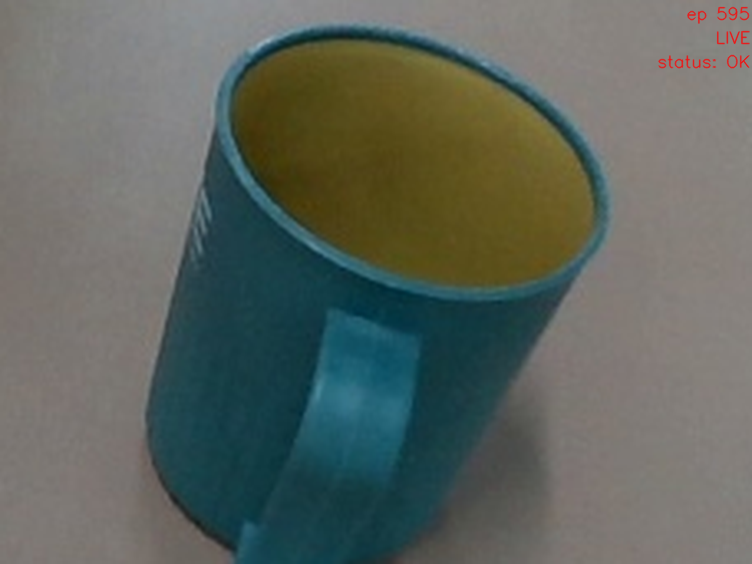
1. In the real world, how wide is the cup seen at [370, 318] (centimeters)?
7.1
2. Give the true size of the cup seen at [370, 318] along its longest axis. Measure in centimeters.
11.8
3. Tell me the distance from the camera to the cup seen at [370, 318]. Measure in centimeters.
22.5
